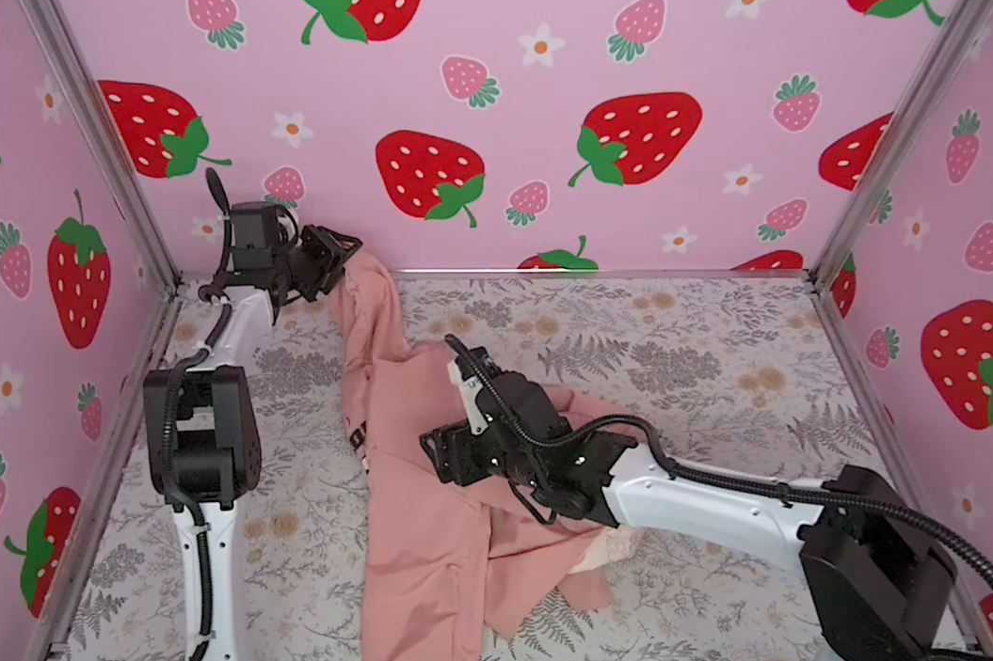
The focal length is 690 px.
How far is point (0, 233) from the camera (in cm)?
82.7
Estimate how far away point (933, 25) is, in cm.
93.6
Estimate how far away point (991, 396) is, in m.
0.88
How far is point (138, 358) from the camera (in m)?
1.19
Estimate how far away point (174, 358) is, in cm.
113.2
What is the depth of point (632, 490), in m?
0.60
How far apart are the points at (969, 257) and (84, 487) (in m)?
1.29
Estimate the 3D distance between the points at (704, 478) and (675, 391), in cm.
54.9
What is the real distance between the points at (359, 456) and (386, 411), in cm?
7.5
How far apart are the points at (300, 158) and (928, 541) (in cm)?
94.6
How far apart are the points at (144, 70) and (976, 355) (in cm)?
119.4
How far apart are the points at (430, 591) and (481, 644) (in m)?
0.09
